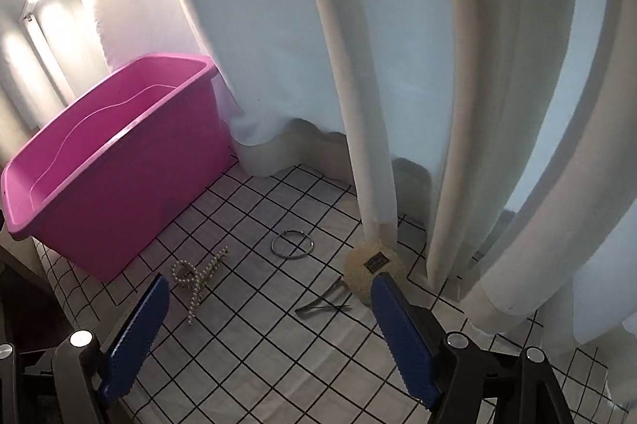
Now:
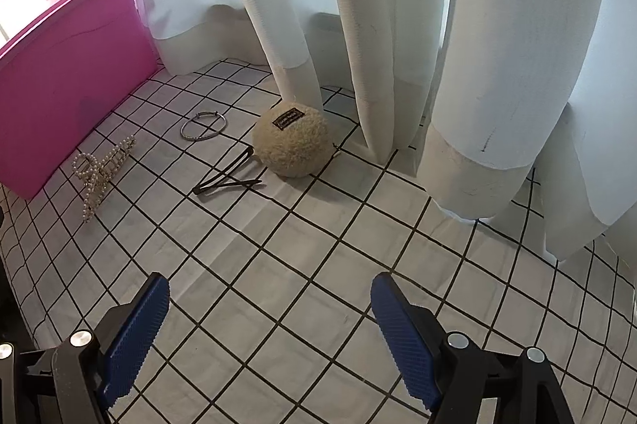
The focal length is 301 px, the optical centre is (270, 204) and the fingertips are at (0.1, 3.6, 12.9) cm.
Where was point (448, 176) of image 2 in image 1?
[484, 314]
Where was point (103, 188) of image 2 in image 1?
[200, 292]
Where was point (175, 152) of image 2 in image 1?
[269, 268]
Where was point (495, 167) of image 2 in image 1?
[515, 317]
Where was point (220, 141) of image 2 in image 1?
[309, 262]
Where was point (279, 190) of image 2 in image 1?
[363, 314]
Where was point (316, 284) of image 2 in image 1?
[389, 383]
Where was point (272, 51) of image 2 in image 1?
[369, 202]
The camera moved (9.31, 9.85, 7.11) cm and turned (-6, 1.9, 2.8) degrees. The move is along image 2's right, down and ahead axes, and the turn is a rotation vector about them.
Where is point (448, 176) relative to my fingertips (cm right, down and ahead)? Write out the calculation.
In image 1: (484, 314)
Lens distortion: too large to triangulate
Depth ≈ 19.5 cm
Right of the camera ≈ 13.2 cm
Down from the camera ≈ -2.1 cm
Offset = (right, down, depth) − fingertips = (13.2, -2.1, 19.5) − (0.1, 3.6, 12.9) = (13.1, -5.7, 6.6) cm
Would closing now pinch that exact spot? no
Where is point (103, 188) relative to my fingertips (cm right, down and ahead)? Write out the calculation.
In image 1: (200, 292)
Lens distortion: too large to triangulate
Depth ≈ 30.2 cm
Right of the camera ≈ -18.8 cm
Down from the camera ≈ -1.9 cm
Offset = (right, down, depth) − fingertips = (-18.8, -1.9, 30.2) − (0.1, 3.6, 12.9) = (-18.9, -5.5, 17.3) cm
Would closing now pinch that exact spot? no
